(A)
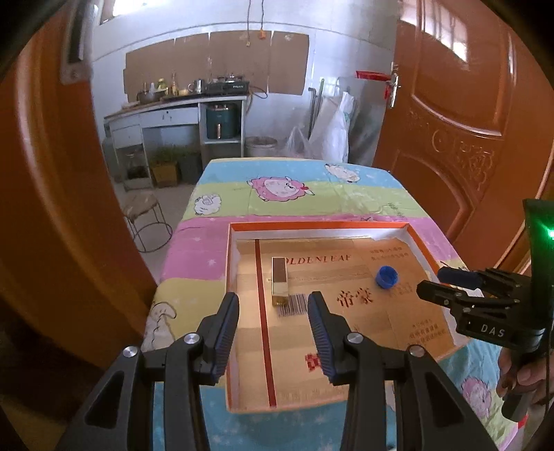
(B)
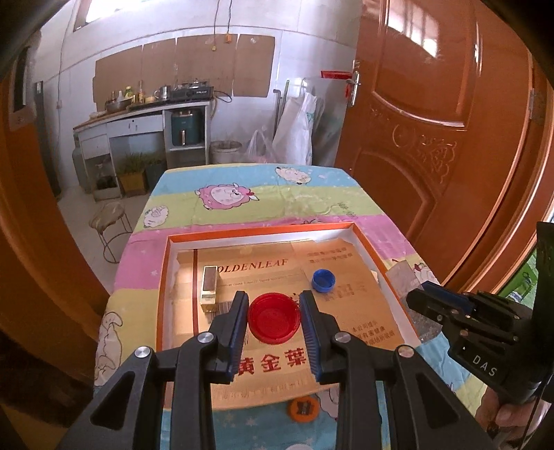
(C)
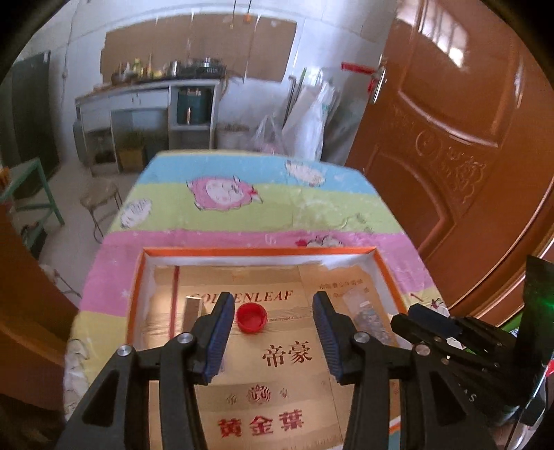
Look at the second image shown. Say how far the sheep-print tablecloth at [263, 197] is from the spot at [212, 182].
Just about 0.140m.
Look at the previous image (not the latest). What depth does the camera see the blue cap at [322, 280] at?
I'd say 0.275m.
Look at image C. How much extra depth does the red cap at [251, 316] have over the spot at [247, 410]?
The gap is 0.060m.
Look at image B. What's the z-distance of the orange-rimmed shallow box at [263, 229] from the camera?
0.315m or so.
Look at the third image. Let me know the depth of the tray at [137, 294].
The camera is 0.176m from the tray at [137, 294].
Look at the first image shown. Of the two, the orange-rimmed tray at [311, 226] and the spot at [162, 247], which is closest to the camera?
The orange-rimmed tray at [311, 226], I think.
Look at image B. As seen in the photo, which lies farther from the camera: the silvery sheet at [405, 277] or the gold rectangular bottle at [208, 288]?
The gold rectangular bottle, I'd say.
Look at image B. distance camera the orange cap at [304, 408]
About 0.156m from the camera.
